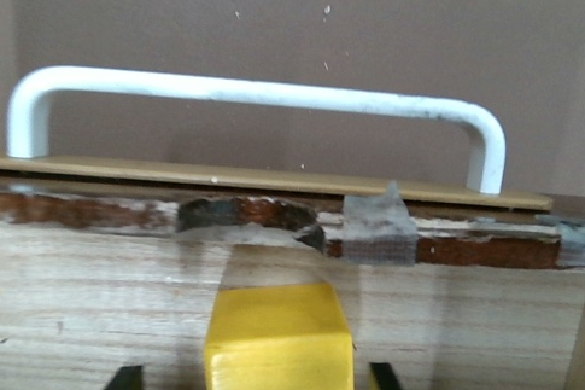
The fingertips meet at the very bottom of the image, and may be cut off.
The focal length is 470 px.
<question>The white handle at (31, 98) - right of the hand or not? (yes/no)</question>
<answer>No.</answer>
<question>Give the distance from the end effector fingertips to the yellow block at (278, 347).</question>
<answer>Approx. 3 centimeters.</answer>
